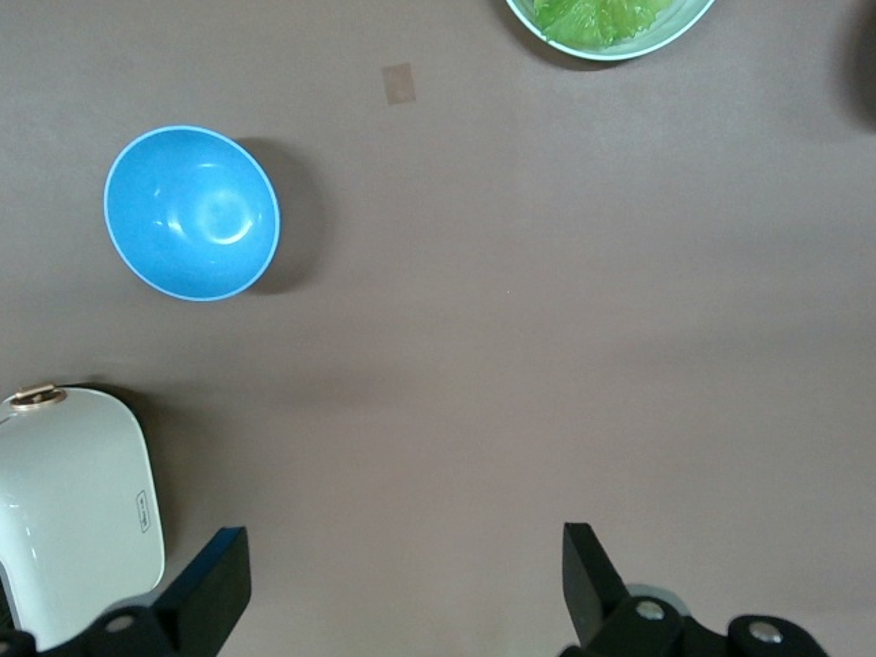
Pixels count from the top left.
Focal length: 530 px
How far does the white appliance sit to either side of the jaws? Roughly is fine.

Left by 28 cm.

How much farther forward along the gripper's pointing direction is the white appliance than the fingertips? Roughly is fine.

24 cm.

